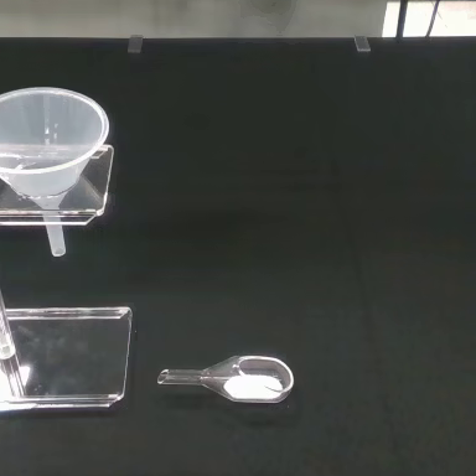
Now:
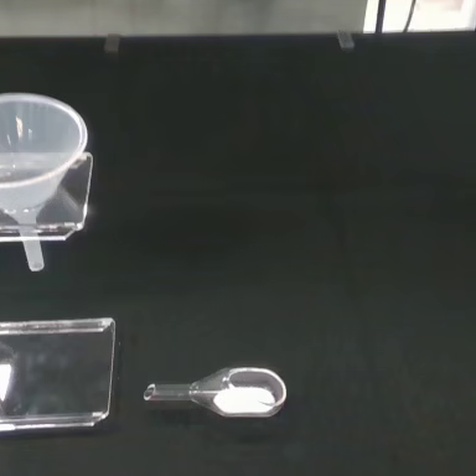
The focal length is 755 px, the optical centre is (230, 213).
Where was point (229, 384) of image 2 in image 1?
[239, 371]
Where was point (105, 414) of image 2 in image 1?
[121, 396]
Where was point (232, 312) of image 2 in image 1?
[244, 304]
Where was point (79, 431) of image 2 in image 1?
[96, 412]
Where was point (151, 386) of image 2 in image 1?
[165, 370]
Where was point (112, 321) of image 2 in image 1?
[128, 310]
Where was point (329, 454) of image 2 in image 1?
[334, 439]
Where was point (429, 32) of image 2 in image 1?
[449, 39]
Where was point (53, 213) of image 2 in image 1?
[75, 200]
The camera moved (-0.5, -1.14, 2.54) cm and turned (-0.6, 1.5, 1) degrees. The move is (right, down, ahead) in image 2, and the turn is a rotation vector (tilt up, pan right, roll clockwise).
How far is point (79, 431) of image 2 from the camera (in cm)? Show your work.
Match in image 1: (96, 412)
Lens distortion: small
Without the rotation = (96, 412) rotated by (0.6, -1.5, -1) degrees = (79, 407)
Disparity in y = 407 - 431 = -24 px
Pixels from centre = 407 - 213 = 194 px
Depth = (focal length * move down - pixels from centre * move ahead) / disparity = (755 * (-1.14) - 194 * 2.54) / (-24) = (-860.7 - 492.76) / (-24) = -1353.46 / (-24) = 56.4 cm
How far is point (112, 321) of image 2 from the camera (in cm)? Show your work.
Match in image 1: (128, 310)
Lens distortion: small
Without the rotation = (128, 310) rotated by (0.6, -1.5, -1) degrees = (110, 304)
Disparity in y = 304 - 321 = -17 px
Pixels from centre = 304 - 213 = 91 px
Depth = (focal length * move down - pixels from centre * move ahead) / disparity = (755 * (-1.14) - 91 * 2.54) / (-17) = (-860.7 - 231.14) / (-17) = -1091.84 / (-17) = 64.2 cm
